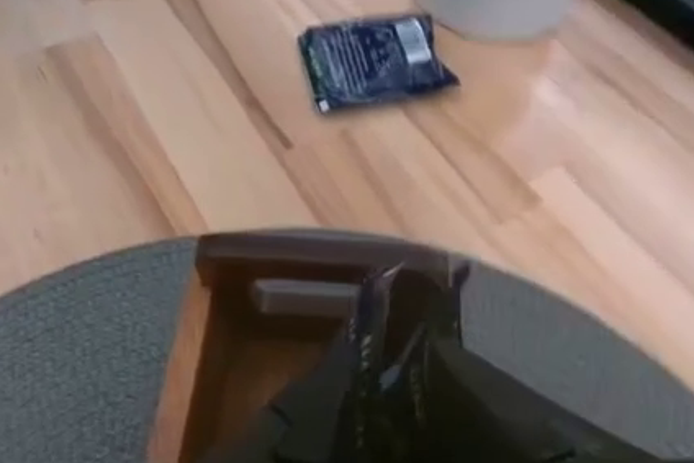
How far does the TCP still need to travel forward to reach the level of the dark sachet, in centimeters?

19.8 cm

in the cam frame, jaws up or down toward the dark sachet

up

